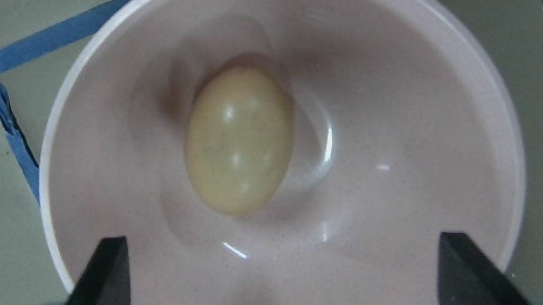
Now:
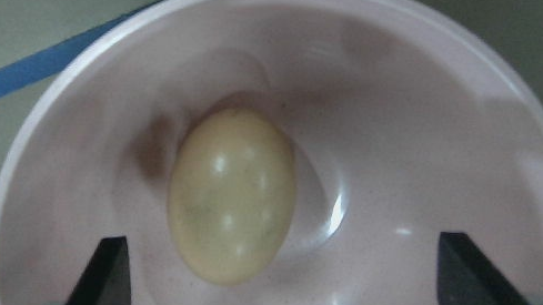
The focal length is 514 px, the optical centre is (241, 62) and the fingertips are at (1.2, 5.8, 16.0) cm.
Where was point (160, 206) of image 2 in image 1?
[177, 151]
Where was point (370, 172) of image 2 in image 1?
[356, 122]
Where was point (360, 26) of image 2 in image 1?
out of view
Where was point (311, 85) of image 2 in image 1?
[306, 47]
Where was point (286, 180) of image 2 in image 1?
[285, 127]
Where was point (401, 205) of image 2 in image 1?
[382, 151]
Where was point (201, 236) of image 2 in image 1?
[213, 174]
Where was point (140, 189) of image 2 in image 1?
[161, 135]
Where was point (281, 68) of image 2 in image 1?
[280, 31]
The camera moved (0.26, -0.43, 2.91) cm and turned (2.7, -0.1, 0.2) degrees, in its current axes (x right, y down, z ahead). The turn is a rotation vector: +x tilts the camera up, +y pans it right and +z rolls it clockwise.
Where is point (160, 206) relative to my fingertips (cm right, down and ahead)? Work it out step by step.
Match in image 1: (177, 151)
Lens distortion: small
With the camera's turn undone = (177, 151) rotated by (-2.7, 0.1, -0.2) degrees = (178, 176)
Disparity in y = 176 - 206 = -30 px
Pixels from centre = 176 - 62 = 114 px
Depth = (focal length * move down - pixels from centre * move ahead) / disparity = (514 * (-0.43) - 114 * 2.91) / (-30) = (-221.02 - 331.74) / (-30) = -552.76 / (-30) = 18.4 cm
Right of the camera = (x - centre x) * depth / focal length = (160 - 241) * 18.4 / 514 = -2.9 cm
Down from the camera = (y - centre y) * depth / focal length = (206 - 62) * 18.4 / 514 = 5.2 cm
From the fingertips = (right, down, depth) - fingertips = (-2.9, 5.2, 18.4) - (1.2, 5.8, 16.0) = (-4.1, -0.6, 2.4) cm
Between the fingers? no
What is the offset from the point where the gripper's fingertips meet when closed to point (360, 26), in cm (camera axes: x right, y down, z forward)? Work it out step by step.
Match in image 1: out of view, so can't triangulate
Depth by eye: about 16.5 cm
Right of the camera = (x - centre x) * depth / focal length = (360 - 241) * 16.5 / 514 = 3.8 cm
Down from the camera = (y - centre y) * depth / focal length = (26 - 62) * 16.5 / 514 = -1.2 cm
From the fingertips = (right, down, depth) - fingertips = (3.8, -1.2, 16.5) - (1.2, 5.8, 16.0) = (2.6, -7.0, 0.5) cm
Between the fingers? no
